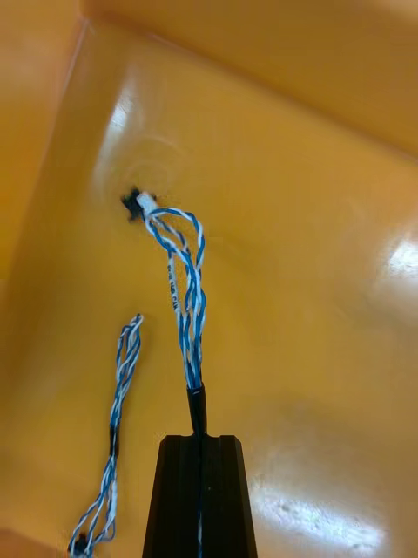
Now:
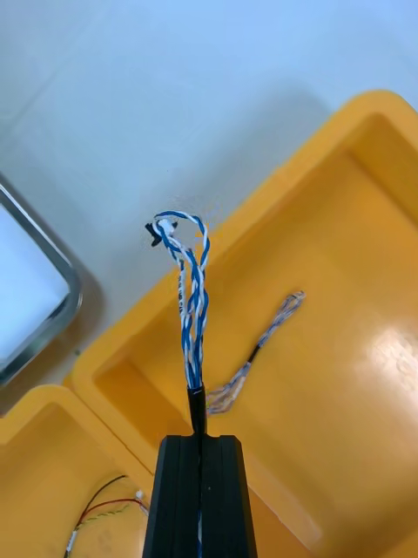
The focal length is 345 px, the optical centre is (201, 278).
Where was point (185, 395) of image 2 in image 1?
[51, 527]
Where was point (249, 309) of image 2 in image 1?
[74, 373]
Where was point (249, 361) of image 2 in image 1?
[111, 455]
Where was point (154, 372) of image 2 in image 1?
out of view
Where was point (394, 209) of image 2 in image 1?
[238, 89]
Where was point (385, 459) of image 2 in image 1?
[402, 522]
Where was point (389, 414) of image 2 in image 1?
[381, 453]
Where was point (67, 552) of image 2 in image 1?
out of view
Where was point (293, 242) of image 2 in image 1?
[87, 232]
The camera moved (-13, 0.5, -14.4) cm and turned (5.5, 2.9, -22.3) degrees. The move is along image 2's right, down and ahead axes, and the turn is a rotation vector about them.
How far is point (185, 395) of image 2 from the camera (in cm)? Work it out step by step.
Same point in image 1: (51, 527)
Lens distortion: small
With the camera's turn undone = (51, 527) rotated by (-5.5, -2.9, 22.3) degrees = (-81, 500)
Disparity in x = -81 - 185 = -266 px
Pixels from centre = -81 - 201 = -282 px
Depth = (focal length * move right - pixels from centre * move ahead) / disparity = (345 * (-13) - (-282) * (-14.4)) / (-266) = (-4485 - 4060.8) / (-266) = -8545.8 / (-266) = 32.1 cm
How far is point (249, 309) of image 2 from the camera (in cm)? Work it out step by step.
Same point in image 1: (74, 373)
Lens distortion: small
With the camera's turn undone = (74, 373) rotated by (-5.5, -2.9, 22.3) degrees = (16, 349)
Disparity in x = 16 - 249 = -233 px
Pixels from centre = 16 - 201 = -185 px
Depth = (focal length * move right - pixels from centre * move ahead) / disparity = (345 * (-13) - (-185) * (-14.4)) / (-233) = (-4485 - 2664) / (-233) = -7149 / (-233) = 30.7 cm
